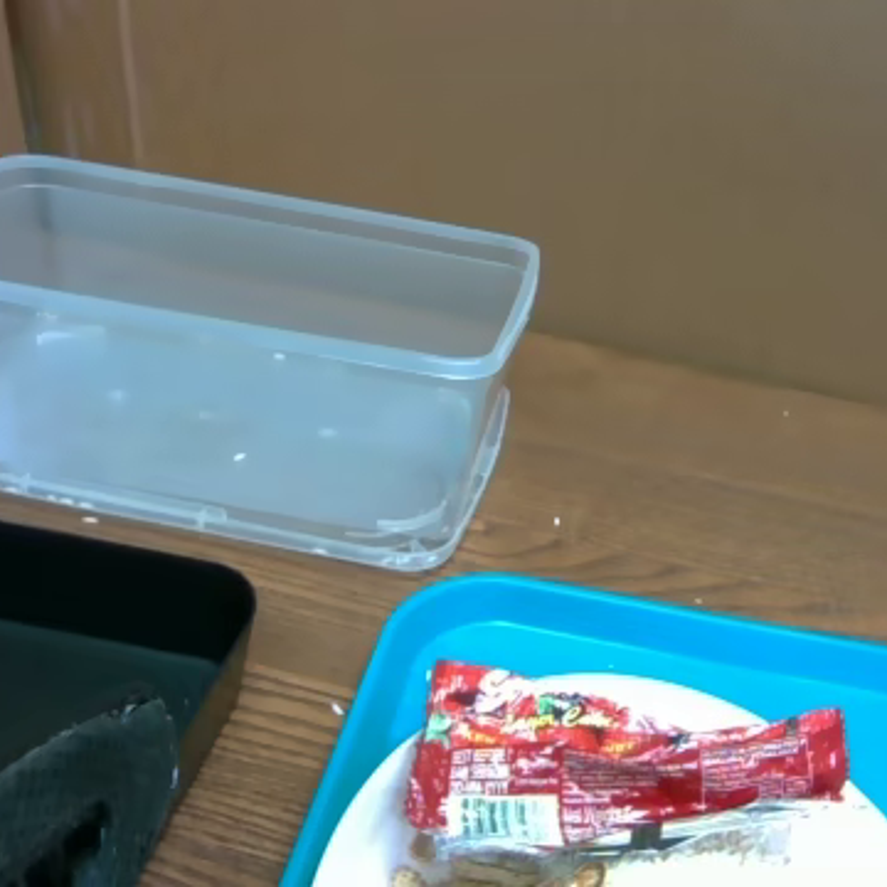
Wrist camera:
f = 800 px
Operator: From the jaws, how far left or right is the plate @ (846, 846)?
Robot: 9 cm to the right
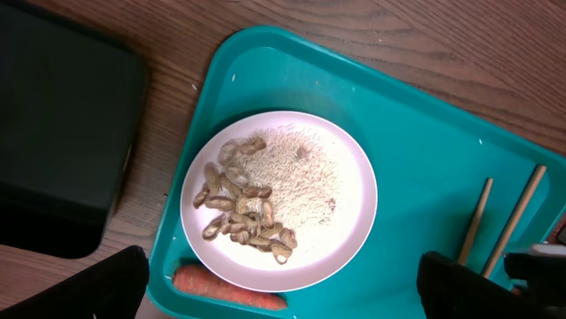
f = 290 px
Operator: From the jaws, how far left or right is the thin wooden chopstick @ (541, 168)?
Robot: 28 cm to the right
